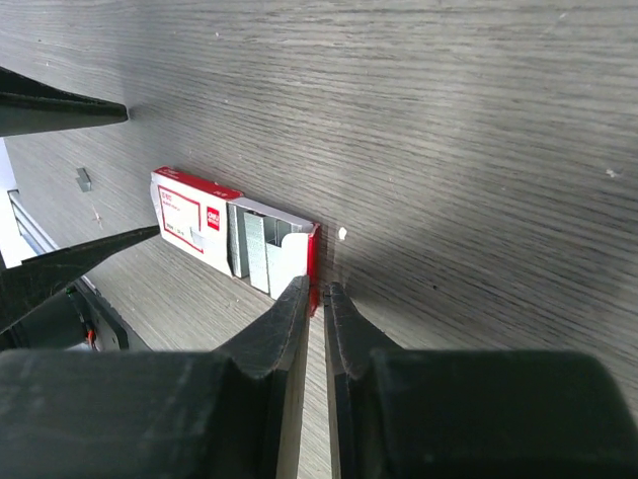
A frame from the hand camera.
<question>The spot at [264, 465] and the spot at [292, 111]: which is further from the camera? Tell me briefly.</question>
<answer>The spot at [292, 111] is the more distant one.</answer>
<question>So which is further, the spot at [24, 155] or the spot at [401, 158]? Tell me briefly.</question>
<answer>The spot at [24, 155], I'd say.</answer>
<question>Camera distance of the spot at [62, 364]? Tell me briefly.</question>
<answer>That's 3.3 cm.</answer>
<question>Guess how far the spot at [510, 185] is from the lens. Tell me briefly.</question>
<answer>Somewhere near 9.8 cm.</answer>
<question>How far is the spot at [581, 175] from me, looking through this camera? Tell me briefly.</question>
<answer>8.6 cm, roughly.</answer>
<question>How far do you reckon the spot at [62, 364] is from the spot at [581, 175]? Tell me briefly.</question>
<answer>Just about 9.9 cm.</answer>
